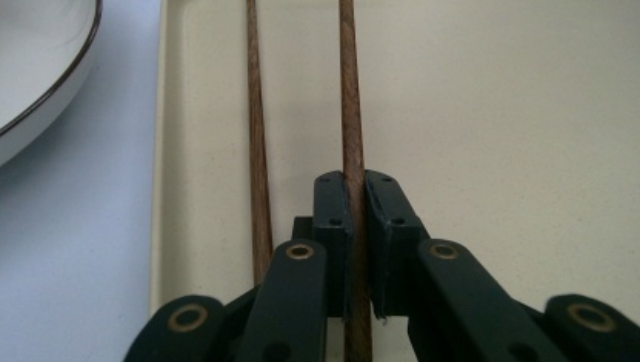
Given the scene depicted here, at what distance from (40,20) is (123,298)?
135 millimetres

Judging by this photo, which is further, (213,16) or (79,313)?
(213,16)

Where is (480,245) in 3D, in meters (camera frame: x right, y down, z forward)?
(0.058, 0.023, 0.121)

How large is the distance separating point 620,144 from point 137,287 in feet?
0.690

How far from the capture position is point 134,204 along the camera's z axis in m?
0.116

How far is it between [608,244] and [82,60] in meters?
0.200

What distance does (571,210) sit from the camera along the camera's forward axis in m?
0.133

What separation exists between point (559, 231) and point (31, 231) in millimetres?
187

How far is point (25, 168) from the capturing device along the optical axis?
0.120m

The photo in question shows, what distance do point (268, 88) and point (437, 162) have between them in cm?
8.0

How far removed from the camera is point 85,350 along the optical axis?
92 mm

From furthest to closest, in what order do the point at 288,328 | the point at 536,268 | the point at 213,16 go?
the point at 213,16 → the point at 536,268 → the point at 288,328

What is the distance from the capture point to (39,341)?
0.302ft

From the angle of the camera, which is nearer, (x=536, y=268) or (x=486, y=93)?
(x=536, y=268)

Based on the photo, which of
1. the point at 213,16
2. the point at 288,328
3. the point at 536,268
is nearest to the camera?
the point at 288,328

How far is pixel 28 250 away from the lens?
0.343ft

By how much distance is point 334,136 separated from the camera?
0.458 feet

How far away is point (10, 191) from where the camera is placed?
0.114 m

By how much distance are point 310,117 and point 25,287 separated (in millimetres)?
112

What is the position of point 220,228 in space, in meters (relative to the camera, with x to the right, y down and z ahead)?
(-0.034, 0.016, 0.113)

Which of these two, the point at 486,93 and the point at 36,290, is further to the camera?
the point at 486,93

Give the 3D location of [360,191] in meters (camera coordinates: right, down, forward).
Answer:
(0.011, 0.003, 0.095)

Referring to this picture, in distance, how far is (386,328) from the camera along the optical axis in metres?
0.089
